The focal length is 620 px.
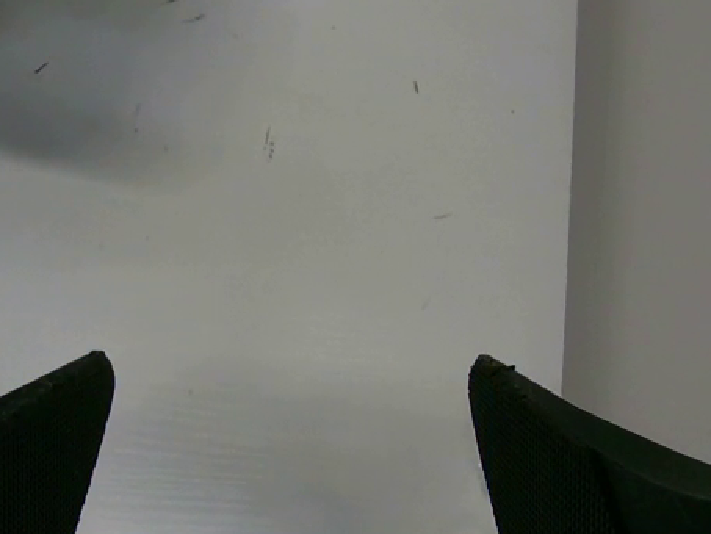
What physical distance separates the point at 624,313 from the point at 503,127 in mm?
151

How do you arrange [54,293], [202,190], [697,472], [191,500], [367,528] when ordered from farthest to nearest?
[367,528]
[202,190]
[191,500]
[54,293]
[697,472]

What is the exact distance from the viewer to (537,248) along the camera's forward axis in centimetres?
42.8

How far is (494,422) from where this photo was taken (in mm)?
129

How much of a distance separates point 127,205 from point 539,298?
0.894ft

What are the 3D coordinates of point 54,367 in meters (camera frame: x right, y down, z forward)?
(-0.136, 0.045, 0.267)

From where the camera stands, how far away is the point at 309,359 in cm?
33.1

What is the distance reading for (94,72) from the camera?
0.955ft

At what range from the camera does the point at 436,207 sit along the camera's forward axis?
0.387 m

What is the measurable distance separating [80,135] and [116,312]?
86 mm

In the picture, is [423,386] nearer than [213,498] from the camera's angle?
No

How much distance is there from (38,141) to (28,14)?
0.060m

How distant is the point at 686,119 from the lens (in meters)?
0.416

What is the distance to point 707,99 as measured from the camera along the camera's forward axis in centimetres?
40.7

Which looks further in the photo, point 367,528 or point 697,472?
point 367,528

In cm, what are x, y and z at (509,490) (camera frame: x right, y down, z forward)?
(3.0, 4.3, 11.8)

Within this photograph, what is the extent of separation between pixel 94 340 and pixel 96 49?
14.1 centimetres

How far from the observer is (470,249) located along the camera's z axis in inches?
15.63

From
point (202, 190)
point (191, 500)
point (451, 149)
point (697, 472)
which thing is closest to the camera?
point (697, 472)

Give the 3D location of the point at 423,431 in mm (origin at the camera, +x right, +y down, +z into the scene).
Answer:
(40, 97, 363)

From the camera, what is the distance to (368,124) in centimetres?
36.9

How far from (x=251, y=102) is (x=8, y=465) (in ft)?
0.874
